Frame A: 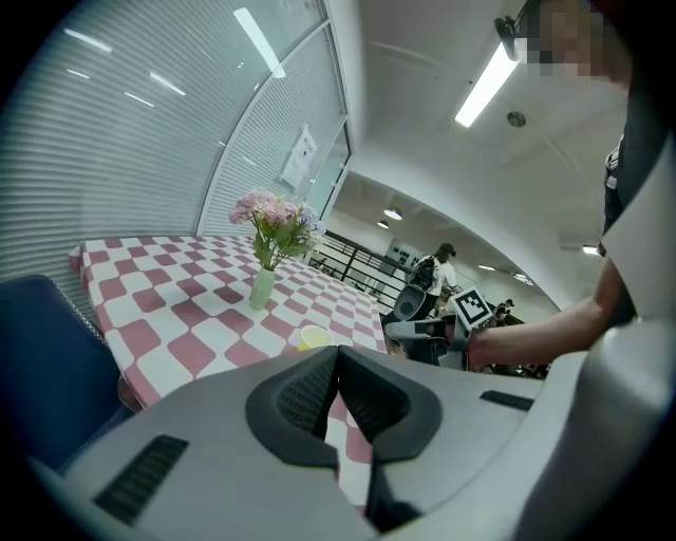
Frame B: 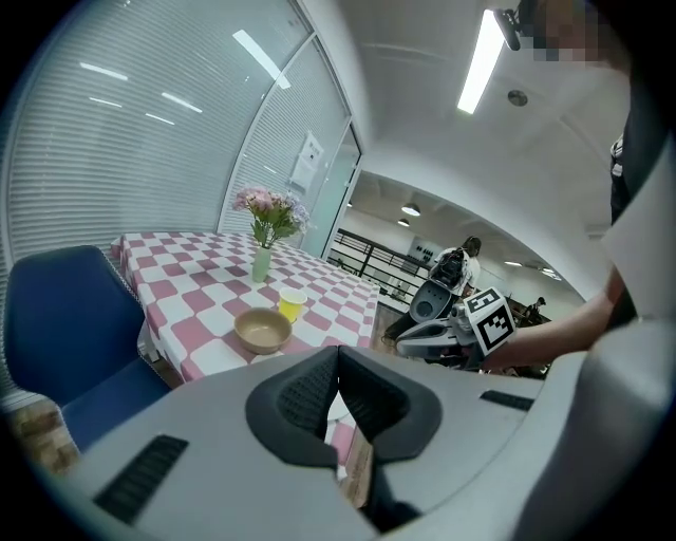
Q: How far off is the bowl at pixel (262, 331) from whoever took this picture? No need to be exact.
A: 1 foot
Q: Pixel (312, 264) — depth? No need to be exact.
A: 3 feet
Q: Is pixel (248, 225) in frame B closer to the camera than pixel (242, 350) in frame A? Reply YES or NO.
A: NO
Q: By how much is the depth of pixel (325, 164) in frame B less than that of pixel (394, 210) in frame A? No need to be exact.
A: 8 feet
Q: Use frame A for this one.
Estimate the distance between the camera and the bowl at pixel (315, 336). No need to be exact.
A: 1 foot
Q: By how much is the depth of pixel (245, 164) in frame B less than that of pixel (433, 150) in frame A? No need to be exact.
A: 5 feet
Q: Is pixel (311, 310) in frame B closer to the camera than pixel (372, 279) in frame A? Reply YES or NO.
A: YES
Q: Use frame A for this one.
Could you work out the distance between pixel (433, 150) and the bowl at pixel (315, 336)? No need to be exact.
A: 12 feet
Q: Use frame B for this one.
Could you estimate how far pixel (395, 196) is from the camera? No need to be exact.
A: 13 feet
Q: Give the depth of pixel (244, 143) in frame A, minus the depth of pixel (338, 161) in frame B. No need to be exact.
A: -4 feet
